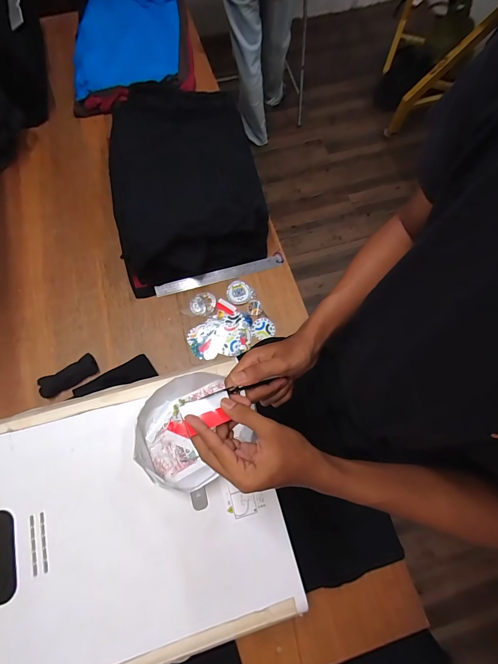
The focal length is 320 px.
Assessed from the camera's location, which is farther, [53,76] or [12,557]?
[53,76]

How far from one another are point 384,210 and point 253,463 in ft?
6.201

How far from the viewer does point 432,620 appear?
122.1 centimetres

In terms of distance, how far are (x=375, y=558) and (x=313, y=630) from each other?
6.87 inches

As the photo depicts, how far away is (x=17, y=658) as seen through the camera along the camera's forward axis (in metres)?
0.436

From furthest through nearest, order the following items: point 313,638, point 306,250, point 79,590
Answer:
point 306,250
point 313,638
point 79,590

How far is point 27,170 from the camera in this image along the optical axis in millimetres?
912

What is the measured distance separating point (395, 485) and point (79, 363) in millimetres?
671

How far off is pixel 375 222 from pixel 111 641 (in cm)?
195.8

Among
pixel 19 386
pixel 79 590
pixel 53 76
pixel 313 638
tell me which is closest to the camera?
pixel 79 590

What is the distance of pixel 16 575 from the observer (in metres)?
0.469

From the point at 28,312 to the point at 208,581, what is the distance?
715 millimetres

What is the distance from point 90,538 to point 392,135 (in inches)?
97.82

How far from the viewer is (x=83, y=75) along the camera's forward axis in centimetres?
103.0

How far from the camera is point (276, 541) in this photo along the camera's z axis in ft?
1.572

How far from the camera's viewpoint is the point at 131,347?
0.747 meters

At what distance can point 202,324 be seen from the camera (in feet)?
2.530

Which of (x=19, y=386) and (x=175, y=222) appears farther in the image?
(x=19, y=386)

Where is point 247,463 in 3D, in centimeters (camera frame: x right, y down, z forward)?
(-0.1, 13.9, 33.5)

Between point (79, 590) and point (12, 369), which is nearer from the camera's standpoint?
point (79, 590)

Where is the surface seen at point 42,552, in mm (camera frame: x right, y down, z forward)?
(-312, 333, 477)

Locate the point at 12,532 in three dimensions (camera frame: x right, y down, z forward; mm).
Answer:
(-364, 309, 486)

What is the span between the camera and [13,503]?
49.5cm
